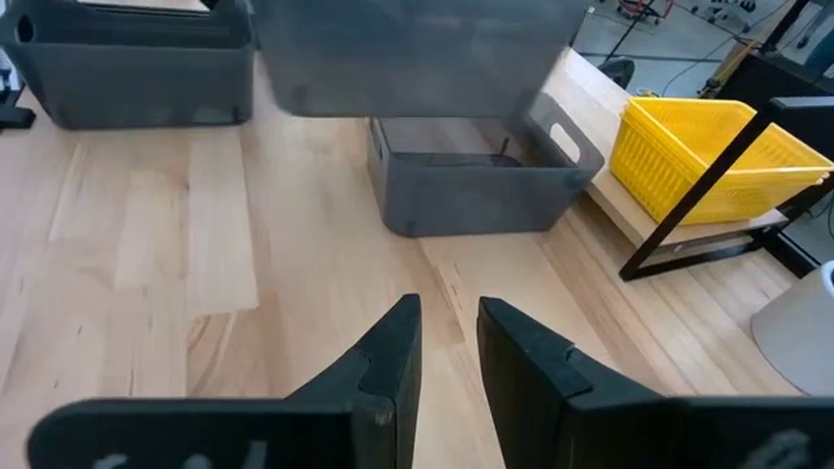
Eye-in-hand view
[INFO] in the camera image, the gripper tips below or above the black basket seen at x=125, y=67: below
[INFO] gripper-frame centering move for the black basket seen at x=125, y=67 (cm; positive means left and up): (26.1, 6.7)
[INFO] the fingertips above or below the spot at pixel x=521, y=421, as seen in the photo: above
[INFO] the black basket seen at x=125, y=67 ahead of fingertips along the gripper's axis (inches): 11.5
